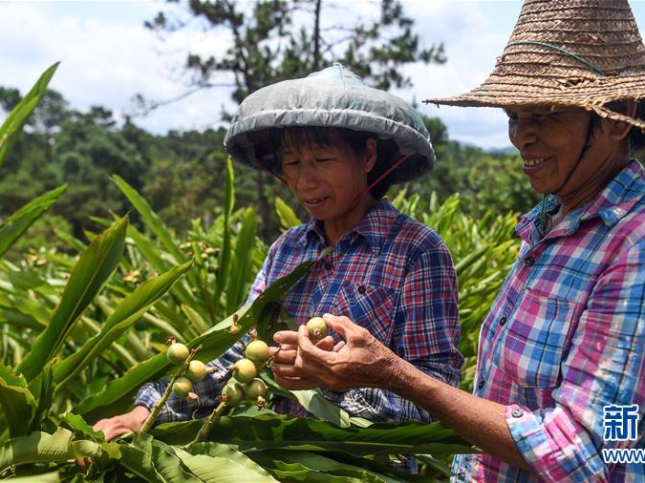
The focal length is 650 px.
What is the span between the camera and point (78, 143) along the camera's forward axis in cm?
4480

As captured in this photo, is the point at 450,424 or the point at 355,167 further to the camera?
the point at 355,167

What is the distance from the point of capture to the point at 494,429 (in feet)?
3.32

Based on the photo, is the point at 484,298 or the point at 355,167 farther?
the point at 484,298

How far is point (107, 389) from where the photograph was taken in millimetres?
1408

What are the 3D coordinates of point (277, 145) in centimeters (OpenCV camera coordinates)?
(-12, -26, 173)

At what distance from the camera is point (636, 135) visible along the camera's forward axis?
1.14 m

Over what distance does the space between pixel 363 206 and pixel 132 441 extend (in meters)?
0.78

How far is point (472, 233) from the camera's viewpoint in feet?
12.9

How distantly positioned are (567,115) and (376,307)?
55cm

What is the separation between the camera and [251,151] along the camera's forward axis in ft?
5.98

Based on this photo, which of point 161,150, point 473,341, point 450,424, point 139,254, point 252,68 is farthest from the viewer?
point 161,150

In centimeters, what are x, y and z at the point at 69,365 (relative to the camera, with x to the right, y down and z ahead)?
(-54, 27, 140)

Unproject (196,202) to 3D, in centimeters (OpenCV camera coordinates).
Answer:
(-420, -129, 2166)

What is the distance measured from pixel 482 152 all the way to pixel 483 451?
2267 inches

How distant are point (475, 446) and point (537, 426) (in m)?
0.16

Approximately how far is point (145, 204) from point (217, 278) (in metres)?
0.40

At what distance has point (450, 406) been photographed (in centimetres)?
104

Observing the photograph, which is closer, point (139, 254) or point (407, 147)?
point (407, 147)

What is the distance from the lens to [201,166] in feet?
62.6

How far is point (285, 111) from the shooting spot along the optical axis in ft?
4.69

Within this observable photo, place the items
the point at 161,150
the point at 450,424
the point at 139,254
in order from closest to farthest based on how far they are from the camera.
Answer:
the point at 450,424 < the point at 139,254 < the point at 161,150

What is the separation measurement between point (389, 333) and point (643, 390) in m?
0.56
